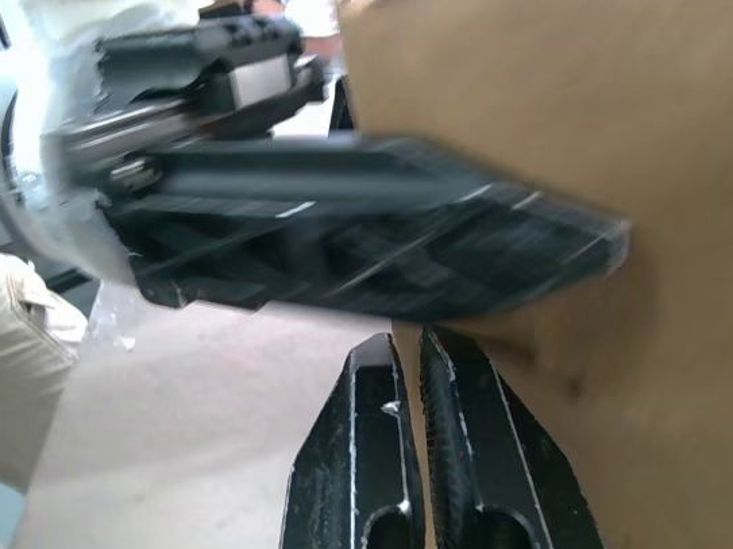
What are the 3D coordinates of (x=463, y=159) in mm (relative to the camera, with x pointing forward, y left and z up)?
(79, -14, 17)

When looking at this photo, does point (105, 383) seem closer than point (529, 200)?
No

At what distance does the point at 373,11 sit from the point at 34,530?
8.14 inches

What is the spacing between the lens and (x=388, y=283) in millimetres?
83

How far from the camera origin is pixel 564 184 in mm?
75

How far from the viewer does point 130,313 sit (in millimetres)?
281

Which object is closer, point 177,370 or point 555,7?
point 555,7

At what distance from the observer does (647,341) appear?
77 millimetres

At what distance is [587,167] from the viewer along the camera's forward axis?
2.85 inches

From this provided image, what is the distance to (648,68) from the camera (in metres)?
0.064

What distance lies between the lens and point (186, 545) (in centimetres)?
16.9

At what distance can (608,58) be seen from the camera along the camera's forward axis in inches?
2.63

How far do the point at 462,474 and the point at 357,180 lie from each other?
4.4 cm

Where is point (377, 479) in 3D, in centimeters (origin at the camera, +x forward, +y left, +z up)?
(6.0, -0.1, -2.3)

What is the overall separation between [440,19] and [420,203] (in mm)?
26

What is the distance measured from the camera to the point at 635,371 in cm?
7.9

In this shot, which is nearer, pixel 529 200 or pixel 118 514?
pixel 529 200

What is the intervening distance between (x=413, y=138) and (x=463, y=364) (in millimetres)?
35

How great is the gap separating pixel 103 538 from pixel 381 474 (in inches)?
6.43

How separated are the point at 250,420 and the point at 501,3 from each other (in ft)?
0.580

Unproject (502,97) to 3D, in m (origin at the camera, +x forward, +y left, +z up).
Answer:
(0.075, -0.019, 0.025)
